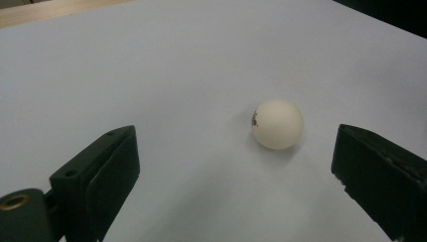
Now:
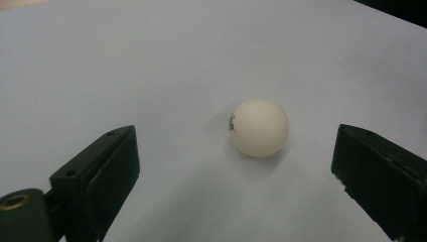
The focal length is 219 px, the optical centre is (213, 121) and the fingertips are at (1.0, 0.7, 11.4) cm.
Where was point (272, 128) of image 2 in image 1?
[290, 125]
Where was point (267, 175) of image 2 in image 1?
[283, 167]
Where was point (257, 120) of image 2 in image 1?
[277, 117]
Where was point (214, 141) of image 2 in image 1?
[237, 135]
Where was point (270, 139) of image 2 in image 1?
[288, 134]
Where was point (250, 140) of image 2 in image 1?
[270, 134]
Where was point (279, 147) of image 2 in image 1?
[294, 142]
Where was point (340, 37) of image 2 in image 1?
[349, 48]
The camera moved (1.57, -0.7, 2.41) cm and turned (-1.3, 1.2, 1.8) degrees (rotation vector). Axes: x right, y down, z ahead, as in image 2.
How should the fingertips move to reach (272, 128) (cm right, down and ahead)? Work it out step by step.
Match in image 1: (290, 125)
Lens distortion: small
Without the rotation = (290, 125) rotated by (1.3, -1.2, -1.8) degrees = (285, 118)
Shift in x = 285 − 272 = 13 px
Pixels from centre = 285 − 213 = 72 px
Depth = (focal length × move right − pixels from centre × move ahead) / shift = (219 × 1.57 − 72 × 2.41) / 13 = (343.83 − 173.52) / 13 = 170.31 / 13 = 13.1 cm
Right of the camera = (x − centre x) × depth / focal length = (272 − 213) × 13.1 / 219 = 3.5 cm
Down from the camera = (y − centre y) × depth / focal length = (128 − 121) × 13.1 / 219 = 0.4 cm
Offset = (right, down, depth) − fingertips = (3.5, 0.4, 13.1) − (1.0, 0.7, 11.4) = (2.5, -0.3, 1.7) cm
Between the fingers? no
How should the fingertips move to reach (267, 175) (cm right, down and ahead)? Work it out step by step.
Match in image 1: (283, 167)
Lens distortion: small
Without the rotation = (283, 167) rotated by (1.3, -1.2, -1.8) degrees = (279, 159)
Shift in y = 159 − 175 = -16 px
Pixels from centre = 159 − 121 = 38 px
Depth = (focal length × move down − pixels from centre × move ahead) / shift = (219 × (-0.7) − 38 × 2.41) / (-16) = (-153.3 − 91.58) / (-16) = -244.88 / (-16) = 15.3 cm
Right of the camera = (x − centre x) × depth / focal length = (267 − 213) × 15.3 / 219 = 3.8 cm
Down from the camera = (y − centre y) × depth / focal length = (175 − 121) × 15.3 / 219 = 3.8 cm
Offset = (right, down, depth) − fingertips = (3.8, 3.8, 15.3) − (1.0, 0.7, 11.4) = (2.8, 3.1, 3.9) cm
Between the fingers? no
